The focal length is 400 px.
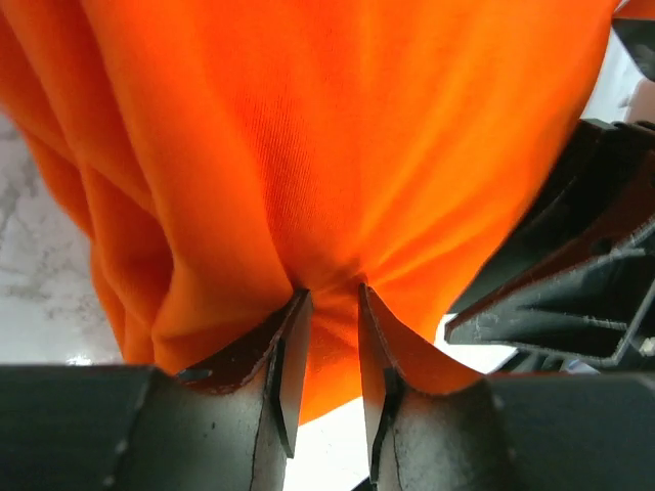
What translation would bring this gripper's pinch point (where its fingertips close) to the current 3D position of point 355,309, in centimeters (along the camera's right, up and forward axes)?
(1.1, -0.6, 1.0)

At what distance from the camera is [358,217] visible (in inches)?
5.34

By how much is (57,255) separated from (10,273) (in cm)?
1.0

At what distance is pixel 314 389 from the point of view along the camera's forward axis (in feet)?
0.529

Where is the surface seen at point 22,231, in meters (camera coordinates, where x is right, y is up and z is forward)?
(-0.073, 0.004, 0.093)

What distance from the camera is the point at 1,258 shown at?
9.3cm

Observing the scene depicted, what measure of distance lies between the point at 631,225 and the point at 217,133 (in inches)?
6.69

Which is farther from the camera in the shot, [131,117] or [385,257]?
[385,257]

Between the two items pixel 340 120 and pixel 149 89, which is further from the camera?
pixel 340 120

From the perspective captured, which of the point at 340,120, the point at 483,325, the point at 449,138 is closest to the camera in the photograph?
the point at 340,120

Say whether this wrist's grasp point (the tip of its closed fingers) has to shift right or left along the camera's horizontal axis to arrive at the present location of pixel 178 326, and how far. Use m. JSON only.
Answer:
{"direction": "left", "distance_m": 0.042}

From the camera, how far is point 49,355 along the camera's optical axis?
0.363ft

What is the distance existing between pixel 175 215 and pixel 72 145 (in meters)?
0.027

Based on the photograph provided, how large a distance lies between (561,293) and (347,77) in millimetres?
149

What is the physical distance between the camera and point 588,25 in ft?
0.529

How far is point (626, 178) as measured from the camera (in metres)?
0.191

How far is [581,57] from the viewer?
0.168m

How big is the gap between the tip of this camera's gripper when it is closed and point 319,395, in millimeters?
45

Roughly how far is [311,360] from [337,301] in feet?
0.083

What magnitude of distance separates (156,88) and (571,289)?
7.58 inches

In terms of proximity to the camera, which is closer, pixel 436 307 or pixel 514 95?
pixel 514 95

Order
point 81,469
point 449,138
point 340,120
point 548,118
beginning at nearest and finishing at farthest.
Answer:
1. point 81,469
2. point 340,120
3. point 449,138
4. point 548,118

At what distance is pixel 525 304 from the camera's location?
19.4 cm

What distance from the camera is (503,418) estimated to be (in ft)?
0.107

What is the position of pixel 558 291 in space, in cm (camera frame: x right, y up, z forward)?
(10.7, -2.1, 19.0)

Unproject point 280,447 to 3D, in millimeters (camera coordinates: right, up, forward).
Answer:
(-12, -47, 94)

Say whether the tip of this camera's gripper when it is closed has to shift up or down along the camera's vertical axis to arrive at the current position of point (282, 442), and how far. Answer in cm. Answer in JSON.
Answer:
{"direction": "down", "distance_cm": 2.8}
